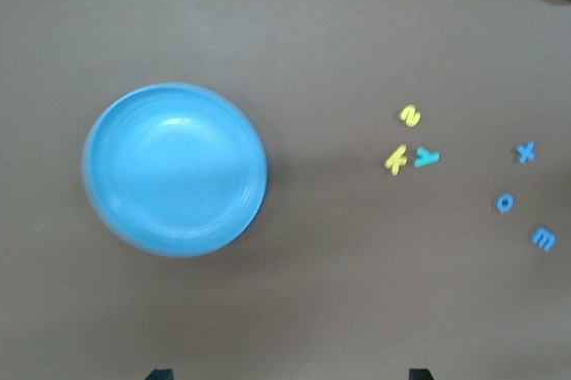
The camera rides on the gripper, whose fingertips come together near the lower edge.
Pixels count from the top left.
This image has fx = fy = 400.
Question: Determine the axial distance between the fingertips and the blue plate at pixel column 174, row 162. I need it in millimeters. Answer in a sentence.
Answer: Moving straight along its axis, the tool tip reaches the level of the blue plate at pixel column 174, row 162 after 316 mm.

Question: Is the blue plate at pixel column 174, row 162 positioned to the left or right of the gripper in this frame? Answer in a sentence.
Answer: The blue plate at pixel column 174, row 162 lies to the gripper's left.

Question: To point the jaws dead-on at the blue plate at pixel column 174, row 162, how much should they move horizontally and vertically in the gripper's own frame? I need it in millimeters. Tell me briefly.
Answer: You'd move 160 mm left and 113 mm up.

